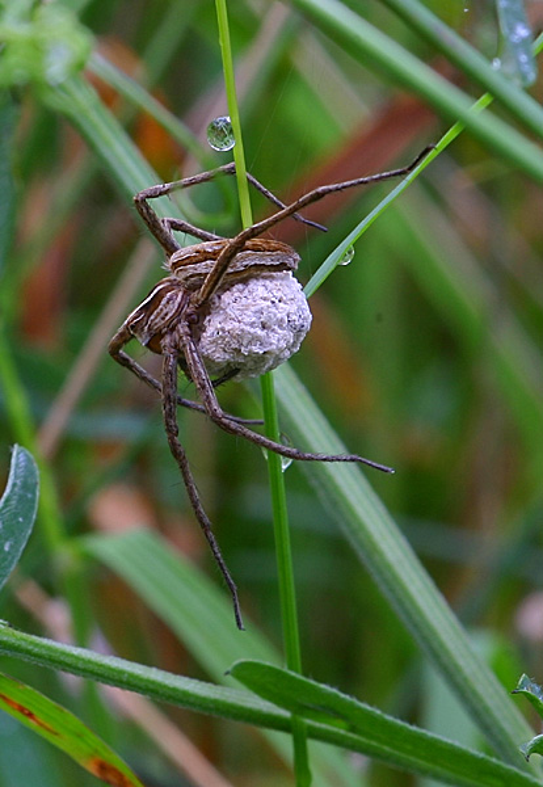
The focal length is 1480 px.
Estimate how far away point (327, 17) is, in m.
0.16
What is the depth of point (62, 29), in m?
0.17
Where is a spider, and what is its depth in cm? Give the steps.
Location: (223, 322)
Edges: (239, 625), (247, 176)
Apparent size = sqrt((247 - 239)^2 + (625 - 176)^2) = 449 px
Real size ≈ 4.4 cm
Distance = focal length * real size / apparent size = 1480 * 4.4 / 449 = 14.5 cm
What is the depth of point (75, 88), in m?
0.17
